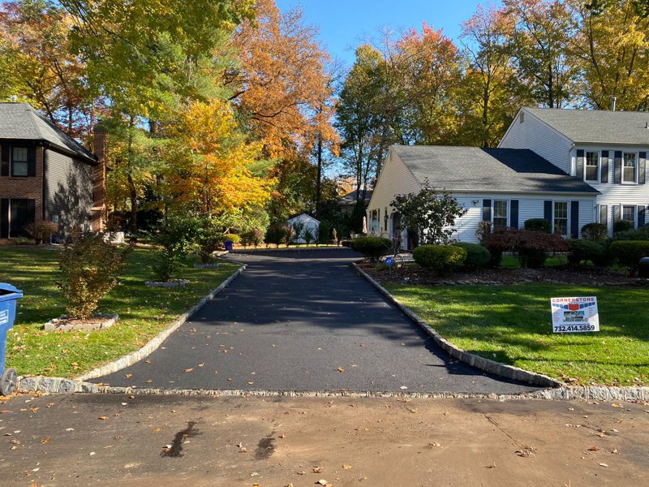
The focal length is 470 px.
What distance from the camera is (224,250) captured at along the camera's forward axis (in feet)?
95.4

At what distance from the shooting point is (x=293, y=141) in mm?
39062

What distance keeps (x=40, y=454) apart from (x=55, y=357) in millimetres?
2824

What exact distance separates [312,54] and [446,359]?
34537 millimetres

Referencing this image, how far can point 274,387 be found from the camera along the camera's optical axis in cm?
588

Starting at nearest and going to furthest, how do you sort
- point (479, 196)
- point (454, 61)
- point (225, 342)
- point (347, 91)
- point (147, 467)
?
point (147, 467) → point (225, 342) → point (479, 196) → point (454, 61) → point (347, 91)

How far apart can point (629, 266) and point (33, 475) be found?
15686 millimetres

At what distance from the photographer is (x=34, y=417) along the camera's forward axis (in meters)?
4.81

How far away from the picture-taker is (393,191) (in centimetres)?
2883

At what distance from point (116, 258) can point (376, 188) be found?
26559 millimetres

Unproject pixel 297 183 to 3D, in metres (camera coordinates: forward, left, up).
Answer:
(48.34, 2.79, 6.12)

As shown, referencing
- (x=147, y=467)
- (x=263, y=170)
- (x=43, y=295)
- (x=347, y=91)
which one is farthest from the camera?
(x=347, y=91)

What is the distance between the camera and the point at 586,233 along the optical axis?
953 inches

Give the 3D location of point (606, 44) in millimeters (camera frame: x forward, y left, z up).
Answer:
(35094, -21013, 14845)

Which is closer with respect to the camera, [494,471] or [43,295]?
[494,471]

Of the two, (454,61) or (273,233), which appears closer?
(273,233)

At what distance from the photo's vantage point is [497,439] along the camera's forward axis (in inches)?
177

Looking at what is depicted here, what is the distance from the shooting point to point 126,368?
21.3 ft

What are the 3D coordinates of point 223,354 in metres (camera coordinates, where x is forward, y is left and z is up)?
(7.21, 1.55, -1.70)

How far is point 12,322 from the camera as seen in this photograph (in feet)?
18.1

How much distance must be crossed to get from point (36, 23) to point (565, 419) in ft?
120

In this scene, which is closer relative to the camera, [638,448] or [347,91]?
[638,448]

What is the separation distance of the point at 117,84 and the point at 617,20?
3646cm
